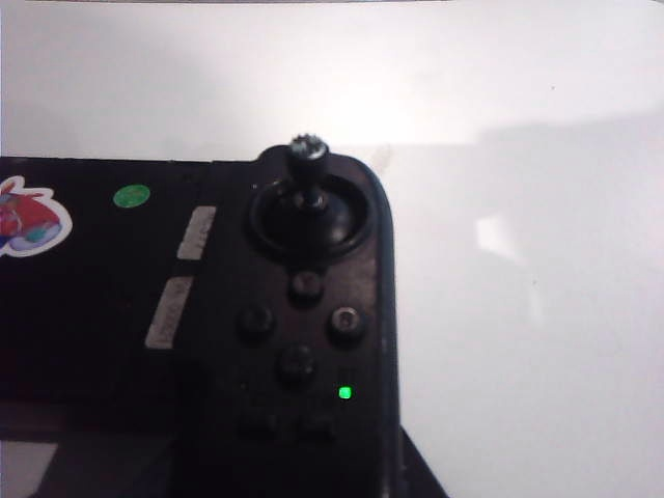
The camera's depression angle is 55 degrees.
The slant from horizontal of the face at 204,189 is 9 degrees.
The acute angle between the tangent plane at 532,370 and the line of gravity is 90 degrees.
